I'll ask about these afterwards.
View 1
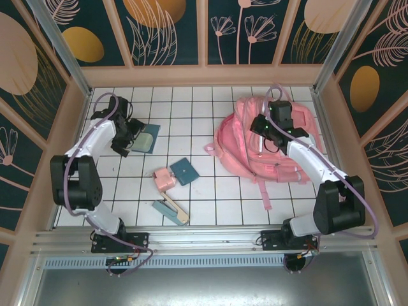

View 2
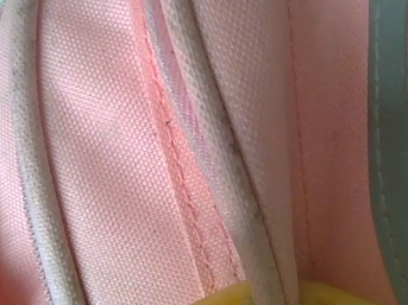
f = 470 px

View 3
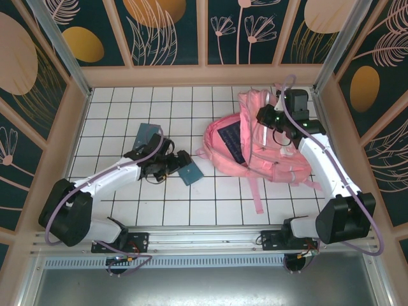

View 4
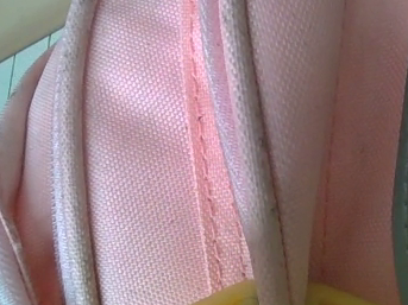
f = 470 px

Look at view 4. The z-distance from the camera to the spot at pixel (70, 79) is 108 mm.
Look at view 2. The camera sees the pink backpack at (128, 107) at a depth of 100 mm.
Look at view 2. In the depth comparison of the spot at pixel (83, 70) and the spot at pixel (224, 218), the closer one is the spot at pixel (224, 218).
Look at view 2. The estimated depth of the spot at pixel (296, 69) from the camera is 91 mm.
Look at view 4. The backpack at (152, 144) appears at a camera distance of 102 mm.
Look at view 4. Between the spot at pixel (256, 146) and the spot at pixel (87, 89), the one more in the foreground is the spot at pixel (256, 146).
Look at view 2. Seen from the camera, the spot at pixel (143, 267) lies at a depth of 100 mm.
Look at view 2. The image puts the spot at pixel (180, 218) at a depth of 95 mm.
